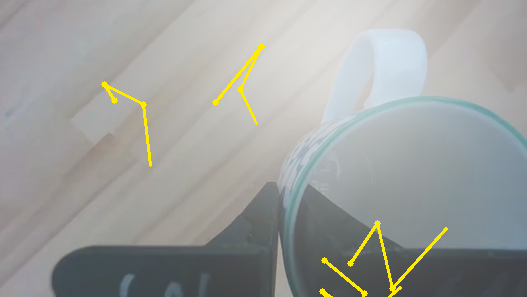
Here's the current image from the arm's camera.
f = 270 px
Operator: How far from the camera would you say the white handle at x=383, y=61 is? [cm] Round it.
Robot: About 9cm
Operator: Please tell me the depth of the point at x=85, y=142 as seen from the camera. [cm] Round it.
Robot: About 18cm
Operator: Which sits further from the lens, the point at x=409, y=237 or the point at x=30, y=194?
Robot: The point at x=30, y=194
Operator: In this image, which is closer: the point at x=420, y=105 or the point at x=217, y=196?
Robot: The point at x=420, y=105
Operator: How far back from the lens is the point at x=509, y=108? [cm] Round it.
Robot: About 21cm
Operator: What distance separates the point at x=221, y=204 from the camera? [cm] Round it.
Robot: About 19cm
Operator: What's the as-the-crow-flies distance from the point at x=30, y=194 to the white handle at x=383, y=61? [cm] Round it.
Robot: About 22cm
